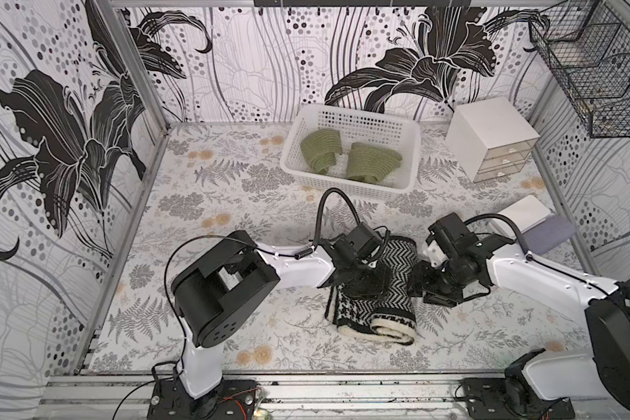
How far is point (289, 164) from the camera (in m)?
1.042
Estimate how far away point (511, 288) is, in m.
0.597
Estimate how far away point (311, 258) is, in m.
0.623
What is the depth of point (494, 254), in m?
0.624
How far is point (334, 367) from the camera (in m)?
0.793
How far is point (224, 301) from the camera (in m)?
0.484
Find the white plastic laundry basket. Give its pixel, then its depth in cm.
(380, 151), 105.3 cm
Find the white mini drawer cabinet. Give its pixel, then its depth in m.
(490, 139), 0.999 m
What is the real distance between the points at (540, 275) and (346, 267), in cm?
30.9
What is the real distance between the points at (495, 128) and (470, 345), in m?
0.539
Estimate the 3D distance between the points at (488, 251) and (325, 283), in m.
0.276
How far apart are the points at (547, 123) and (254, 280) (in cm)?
108.8
